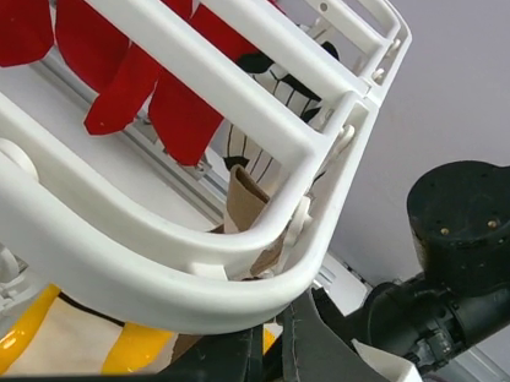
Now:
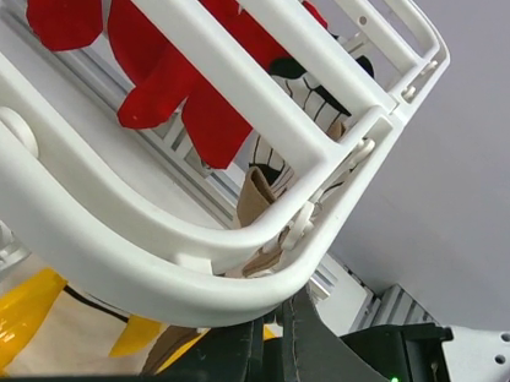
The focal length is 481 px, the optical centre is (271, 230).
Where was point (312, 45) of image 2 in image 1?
[270, 34]
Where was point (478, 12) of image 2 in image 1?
[459, 0]
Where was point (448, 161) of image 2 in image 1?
[438, 150]
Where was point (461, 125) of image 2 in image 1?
[449, 114]
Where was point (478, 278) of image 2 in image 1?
hidden
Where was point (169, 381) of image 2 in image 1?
on the gripper
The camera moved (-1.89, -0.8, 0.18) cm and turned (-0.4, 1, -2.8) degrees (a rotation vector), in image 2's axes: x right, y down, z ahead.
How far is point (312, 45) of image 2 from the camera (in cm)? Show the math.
In image 1: (270, 34)
Lens distortion: small
Without the rotation = (270, 34) rotated by (0.4, -1, 2.8) degrees = (271, 30)
Parallax in x = 271 - 312 = -41 px
Pixels from centre = 271 - 271 = 0 px
Depth = (focal length * move right - pixels from centre * move ahead) / parallax = (481 * (-1.89) - 0 * 0.18) / (-41) = (-909.09 - 0) / (-41) = -909.09 / (-41) = 22.2 cm
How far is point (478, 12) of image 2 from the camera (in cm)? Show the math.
In image 1: (459, 0)
Lens distortion: small
Without the rotation = (459, 0) rotated by (0.4, -1, 2.8) degrees = (461, 7)
Parallax in x = 461 - 478 = -17 px
Pixels from centre = 461 - 271 = 190 px
Depth = (focal length * move right - pixels from centre * move ahead) / parallax = (481 * (-1.89) - 190 * 0.18) / (-17) = (-909.09 - 34.2) / (-17) = -943.29 / (-17) = 55.5 cm
